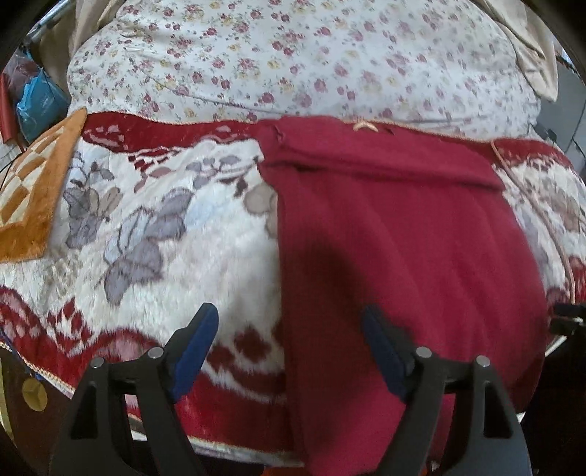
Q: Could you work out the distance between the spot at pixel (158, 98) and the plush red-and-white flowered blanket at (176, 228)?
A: My estimate is 40.3 centimetres.
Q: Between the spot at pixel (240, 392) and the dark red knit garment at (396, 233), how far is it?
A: Straight line: 18.6 centimetres.
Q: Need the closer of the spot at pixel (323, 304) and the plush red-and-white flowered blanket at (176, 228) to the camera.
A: Pretty sure it's the spot at pixel (323, 304).
